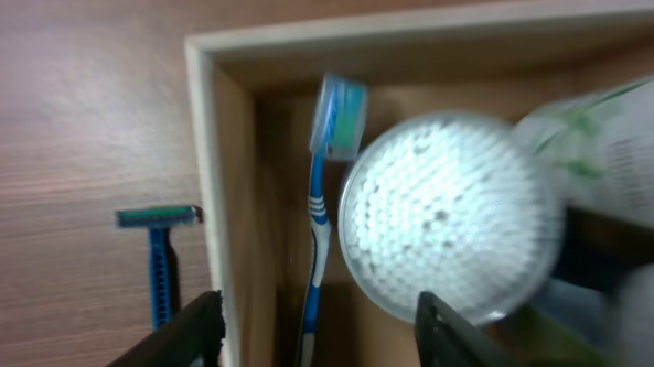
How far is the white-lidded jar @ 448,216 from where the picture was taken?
About 13.5 cm.
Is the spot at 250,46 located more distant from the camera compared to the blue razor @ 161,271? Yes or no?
no
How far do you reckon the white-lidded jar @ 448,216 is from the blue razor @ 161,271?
Around 17.4 cm, point to point.
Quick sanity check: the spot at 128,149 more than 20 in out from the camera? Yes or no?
no
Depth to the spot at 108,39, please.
It's roughly 21.1 cm from the lens.
